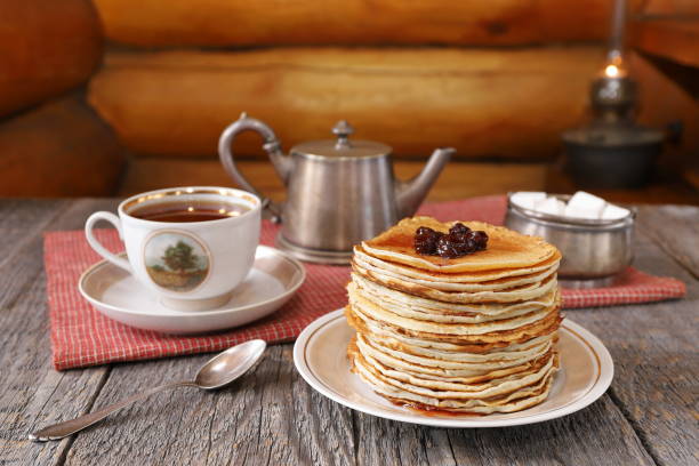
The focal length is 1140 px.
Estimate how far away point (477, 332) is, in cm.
61.8
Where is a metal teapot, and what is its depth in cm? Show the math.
Location: (332, 189)
Endpoints: (225, 168), (419, 202)
Size in the image = sqrt((419 - 225)**2 + (202 - 168)**2) = 197 px
Physical size ~ 15.7 cm
Distance from the camera = focal length * physical size / size in the image = 1140 * 15.7 / 197 = 90.9 cm
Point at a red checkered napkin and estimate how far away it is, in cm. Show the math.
Location: (281, 324)
Endpoints: (53, 315), (683, 283)
Size in the image = sqrt((683 - 53)**2 + (315 - 283)**2) = 631 px
Physical size ~ 43.9 cm
Distance from the camera = focal length * physical size / size in the image = 1140 * 43.9 / 631 = 79.3 cm
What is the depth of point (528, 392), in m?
0.632
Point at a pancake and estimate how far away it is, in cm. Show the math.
Location: (455, 320)
Endpoints: (345, 308), (555, 334)
Size in the image = sqrt((555 - 345)**2 + (334 - 308)**2) = 212 px
Physical size ~ 11.7 cm
Distance from the camera = focal length * physical size / size in the image = 1140 * 11.7 / 212 = 62.9 cm
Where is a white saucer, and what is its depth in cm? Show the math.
Location: (358, 394)
Endpoints: (296, 367), (609, 383)
Size in the image = sqrt((609 - 296)**2 + (383 - 367)**2) = 313 px
Physical size ~ 18.2 cm
Distance from the camera = focal length * physical size / size in the image = 1140 * 18.2 / 313 = 66.3 cm
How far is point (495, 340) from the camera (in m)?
0.619
